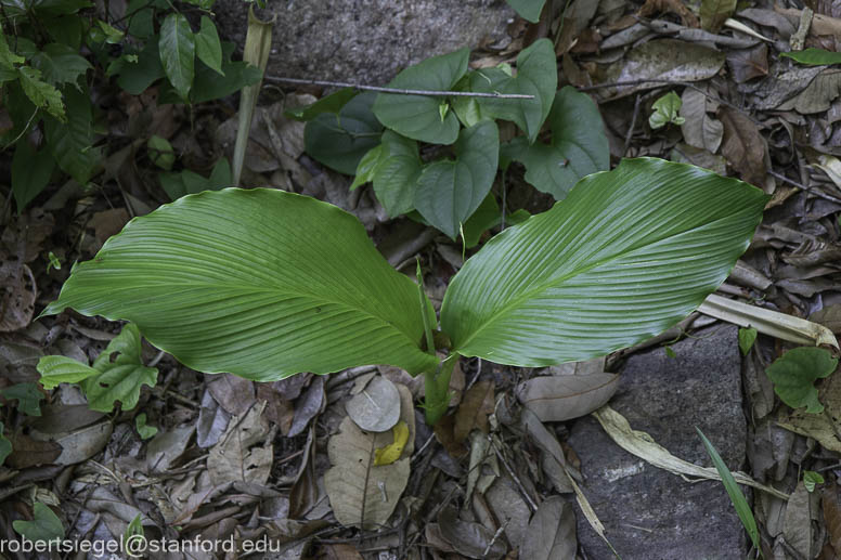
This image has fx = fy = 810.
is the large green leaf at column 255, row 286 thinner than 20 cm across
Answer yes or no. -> yes
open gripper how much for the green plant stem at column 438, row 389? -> I'd put it at 1.7 cm.
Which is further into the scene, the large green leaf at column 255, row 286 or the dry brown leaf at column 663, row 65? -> The dry brown leaf is more distant.
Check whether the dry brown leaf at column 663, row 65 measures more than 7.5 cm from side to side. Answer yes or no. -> no
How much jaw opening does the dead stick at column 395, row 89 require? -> About 0.4 cm, judging by the image.
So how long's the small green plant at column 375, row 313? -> My estimate is 41.4 cm.
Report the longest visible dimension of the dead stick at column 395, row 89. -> I make the dead stick at column 395, row 89 about 20.7 cm.
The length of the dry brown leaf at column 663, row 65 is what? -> I'd say 9.8 cm.
